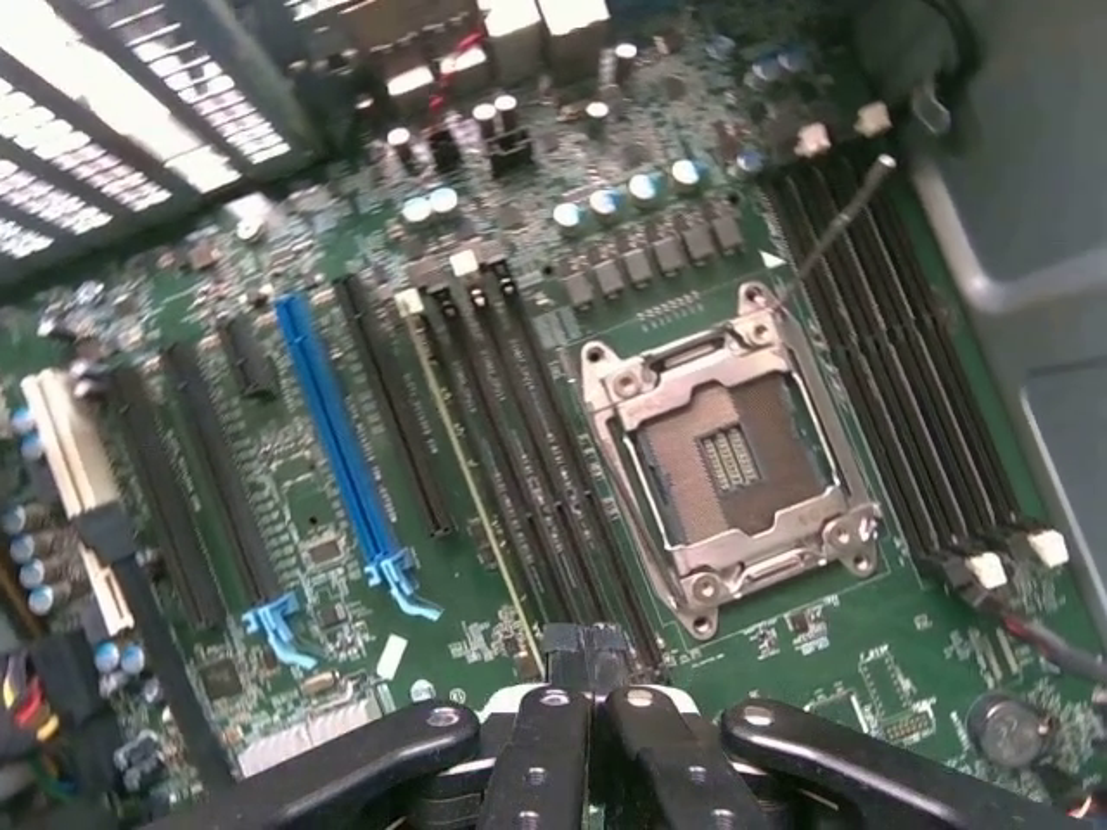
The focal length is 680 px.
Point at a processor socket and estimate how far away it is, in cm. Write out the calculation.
Location: (720, 433)
Edges: (685, 339), (778, 581)
Apparent size = √((778 − 685)² + (581 − 339)²) = 259 px
True size ≈ 8.3 cm
Distance from the camera = focal length × true size ÷ apparent size = 680 × 8.3 ÷ 259 = 21.8 cm
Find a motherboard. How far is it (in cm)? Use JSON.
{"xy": [459, 393], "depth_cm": 22.4}
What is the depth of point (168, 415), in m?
0.23
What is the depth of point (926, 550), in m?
0.22
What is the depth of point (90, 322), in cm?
22.9
